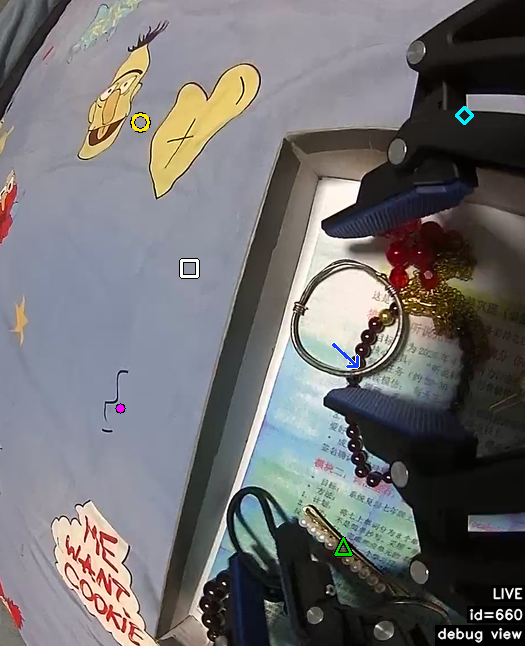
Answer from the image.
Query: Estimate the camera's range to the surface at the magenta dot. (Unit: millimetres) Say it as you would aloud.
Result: two hundred four millimetres
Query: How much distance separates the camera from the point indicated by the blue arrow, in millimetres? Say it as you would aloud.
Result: one hundred thirty-three millimetres
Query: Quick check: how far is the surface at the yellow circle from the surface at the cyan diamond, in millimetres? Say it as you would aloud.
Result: two hundred forty-four millimetres
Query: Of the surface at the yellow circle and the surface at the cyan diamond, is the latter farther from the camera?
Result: no
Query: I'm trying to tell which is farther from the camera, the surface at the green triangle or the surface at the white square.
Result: the surface at the white square
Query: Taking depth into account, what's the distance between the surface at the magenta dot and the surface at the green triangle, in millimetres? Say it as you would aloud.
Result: one hundred fifty-four millimetres
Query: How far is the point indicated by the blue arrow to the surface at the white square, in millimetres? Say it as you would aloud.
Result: one hundred one millimetres
